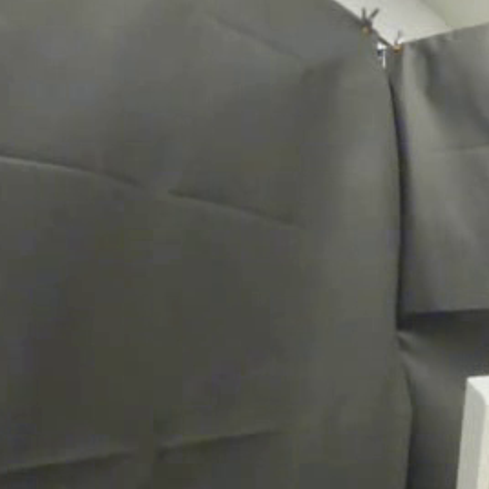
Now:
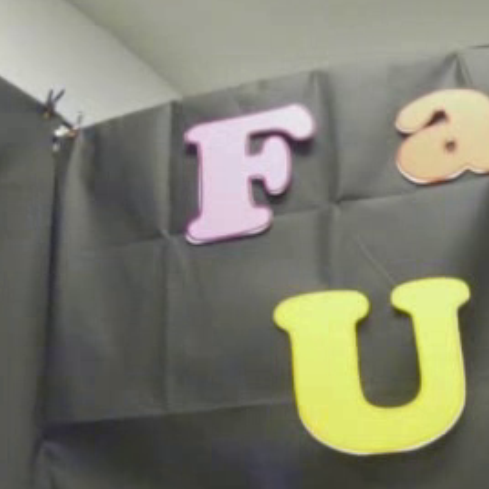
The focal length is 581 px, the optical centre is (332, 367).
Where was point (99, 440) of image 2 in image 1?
[455, 331]
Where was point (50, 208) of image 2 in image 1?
[391, 112]
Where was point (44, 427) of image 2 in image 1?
[401, 316]
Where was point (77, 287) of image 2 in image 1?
[431, 186]
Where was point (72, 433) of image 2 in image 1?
[428, 322]
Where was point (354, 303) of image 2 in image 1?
out of view
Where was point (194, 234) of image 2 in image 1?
out of view
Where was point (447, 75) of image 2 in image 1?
out of view
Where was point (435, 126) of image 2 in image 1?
out of view
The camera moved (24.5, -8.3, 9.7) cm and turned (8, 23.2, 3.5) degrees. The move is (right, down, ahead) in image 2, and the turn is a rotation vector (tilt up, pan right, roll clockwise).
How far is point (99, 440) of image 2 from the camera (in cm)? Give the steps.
Match in image 1: (455, 331)
Lens distortion: too large to triangulate
Depth by eye ~ 108.6 cm
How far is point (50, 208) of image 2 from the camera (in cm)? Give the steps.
Match in image 1: (391, 112)
Lens distortion: too large to triangulate
Depth by eye ~ 126.6 cm
